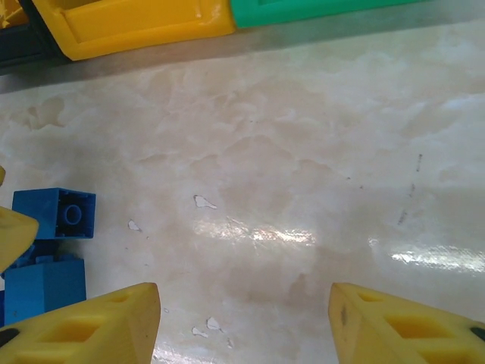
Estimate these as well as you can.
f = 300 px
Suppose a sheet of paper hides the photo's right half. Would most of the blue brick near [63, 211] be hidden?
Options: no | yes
no
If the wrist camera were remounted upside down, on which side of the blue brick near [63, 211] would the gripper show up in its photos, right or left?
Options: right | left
left
